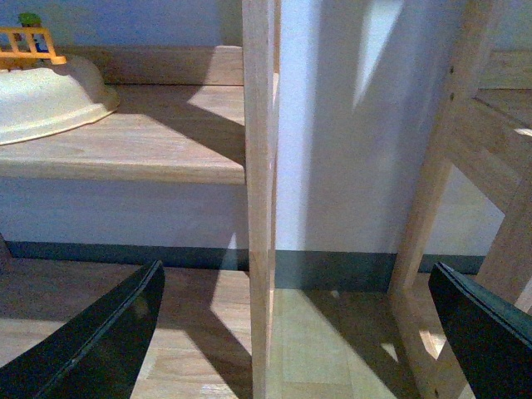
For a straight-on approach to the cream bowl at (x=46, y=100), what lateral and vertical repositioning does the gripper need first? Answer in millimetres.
213 to the left; 0 up
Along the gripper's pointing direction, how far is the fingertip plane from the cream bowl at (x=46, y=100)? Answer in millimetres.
237
